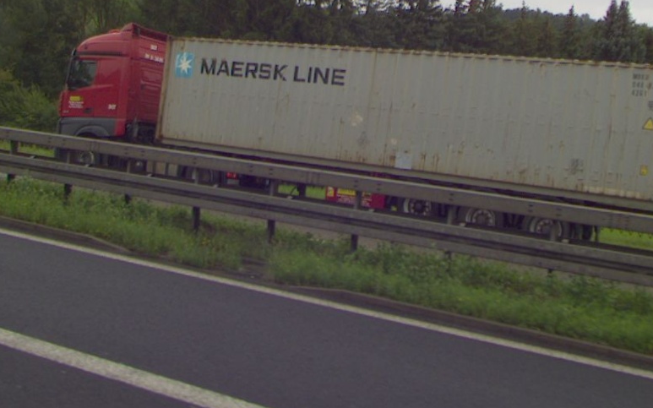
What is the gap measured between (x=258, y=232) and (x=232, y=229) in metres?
0.41

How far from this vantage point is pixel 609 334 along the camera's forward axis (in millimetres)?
8479

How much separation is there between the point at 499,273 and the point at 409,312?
2375mm

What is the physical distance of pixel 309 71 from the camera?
60.7 feet

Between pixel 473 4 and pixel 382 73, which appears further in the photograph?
pixel 473 4

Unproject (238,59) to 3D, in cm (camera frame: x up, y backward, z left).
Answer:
(327, -1942, 206)

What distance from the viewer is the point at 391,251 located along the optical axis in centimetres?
1123

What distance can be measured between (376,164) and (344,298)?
8665mm

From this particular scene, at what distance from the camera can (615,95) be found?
1552cm

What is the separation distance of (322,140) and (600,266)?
975 centimetres

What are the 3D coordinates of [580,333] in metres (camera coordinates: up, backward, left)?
(-1.27, -8.65, -2.62)

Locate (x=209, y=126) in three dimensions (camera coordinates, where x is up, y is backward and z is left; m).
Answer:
(1.79, -19.78, 2.79)

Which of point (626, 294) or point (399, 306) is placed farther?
point (626, 294)

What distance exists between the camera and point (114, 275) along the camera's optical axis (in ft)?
29.2

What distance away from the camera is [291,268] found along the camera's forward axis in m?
10.3

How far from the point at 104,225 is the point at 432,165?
25.2 feet

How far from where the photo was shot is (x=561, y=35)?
2701 inches

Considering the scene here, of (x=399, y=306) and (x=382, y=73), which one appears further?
(x=382, y=73)

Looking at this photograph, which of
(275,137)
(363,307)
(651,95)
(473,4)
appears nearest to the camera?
(363,307)

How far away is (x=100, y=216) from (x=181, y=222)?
124 centimetres

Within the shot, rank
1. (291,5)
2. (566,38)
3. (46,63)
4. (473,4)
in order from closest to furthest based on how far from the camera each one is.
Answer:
(291,5)
(473,4)
(566,38)
(46,63)

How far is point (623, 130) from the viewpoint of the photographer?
608 inches

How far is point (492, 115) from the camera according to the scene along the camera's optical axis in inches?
654
